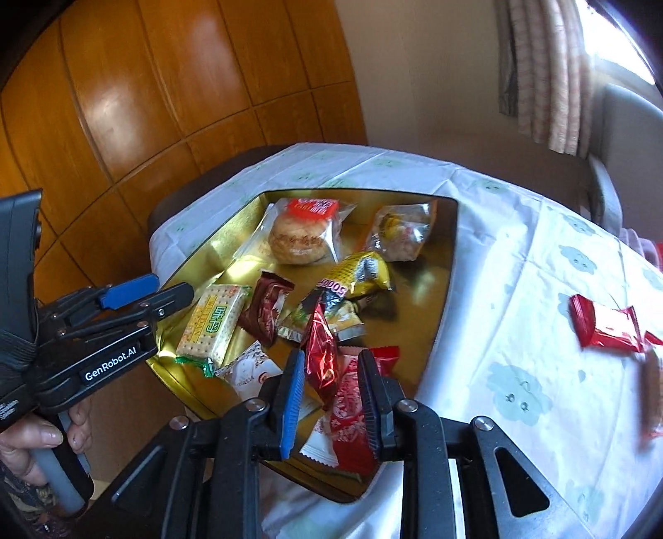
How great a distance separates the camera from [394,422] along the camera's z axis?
0.07 meters

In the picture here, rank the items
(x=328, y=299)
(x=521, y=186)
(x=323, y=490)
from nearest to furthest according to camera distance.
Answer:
(x=323, y=490) < (x=328, y=299) < (x=521, y=186)

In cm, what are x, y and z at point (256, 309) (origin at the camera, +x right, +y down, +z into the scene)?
(-6.7, 1.9, 22.4)

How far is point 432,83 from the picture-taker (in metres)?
0.95

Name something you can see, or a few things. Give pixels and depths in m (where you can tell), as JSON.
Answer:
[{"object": "blurred bar-shaped snack", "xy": [652, 398]}, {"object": "shiny red packet", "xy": [321, 356]}, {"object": "bench", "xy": [476, 153], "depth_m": 1.056}, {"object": "gold tin", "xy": [449, 265]}, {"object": "red-and-white wrapper", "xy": [350, 411], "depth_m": 0.150}]

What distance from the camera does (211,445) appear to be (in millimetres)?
62

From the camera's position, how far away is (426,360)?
18.2cm

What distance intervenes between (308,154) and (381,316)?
1.828 feet

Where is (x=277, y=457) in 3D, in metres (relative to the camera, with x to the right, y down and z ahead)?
(-0.016, 0.050, 0.063)

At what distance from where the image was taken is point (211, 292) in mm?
258

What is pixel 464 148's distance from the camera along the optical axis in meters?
1.10

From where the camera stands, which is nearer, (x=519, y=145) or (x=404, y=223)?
(x=404, y=223)

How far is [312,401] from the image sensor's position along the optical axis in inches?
6.88

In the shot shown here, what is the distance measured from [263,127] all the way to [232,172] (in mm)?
639

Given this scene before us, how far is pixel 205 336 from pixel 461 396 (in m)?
0.23

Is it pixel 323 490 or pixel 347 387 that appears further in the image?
pixel 347 387

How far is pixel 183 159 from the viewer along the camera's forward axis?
3.030ft

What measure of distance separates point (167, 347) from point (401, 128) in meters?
1.66
